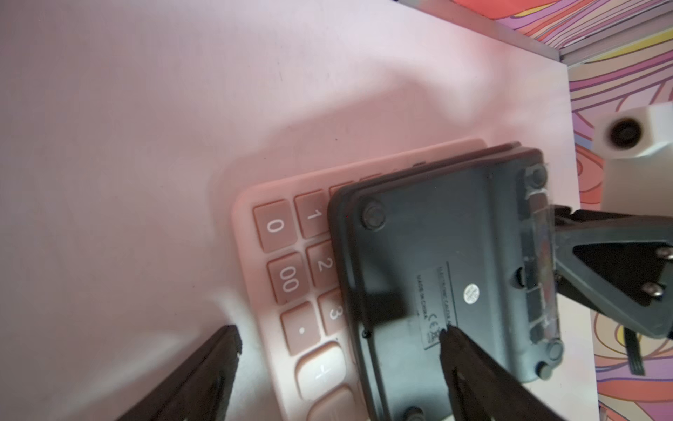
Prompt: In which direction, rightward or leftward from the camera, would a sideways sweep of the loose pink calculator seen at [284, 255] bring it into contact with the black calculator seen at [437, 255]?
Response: rightward

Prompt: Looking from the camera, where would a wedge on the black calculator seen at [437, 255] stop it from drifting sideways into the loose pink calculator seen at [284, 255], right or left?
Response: left

